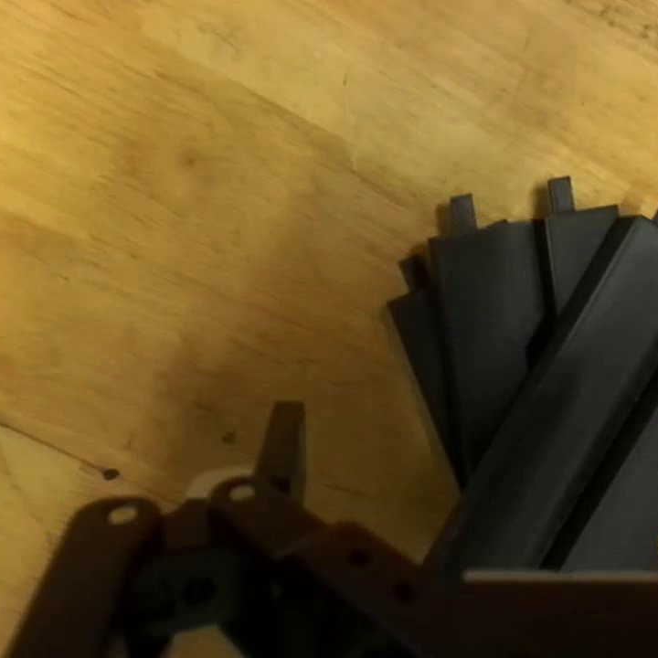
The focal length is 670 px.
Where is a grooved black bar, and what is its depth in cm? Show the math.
Location: (631, 302)
Endpoints: (523, 386), (612, 437)
Apparent size = sqrt((612 - 523)^2 + (437 - 386)^2) = 103 px
True size: about 3.5 cm
Depth = focal length * true size / apparent size = 670 * 3.5 / 103 = 22.8 cm
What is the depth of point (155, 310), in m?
0.251
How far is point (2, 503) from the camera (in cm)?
25.8
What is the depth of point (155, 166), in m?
0.245
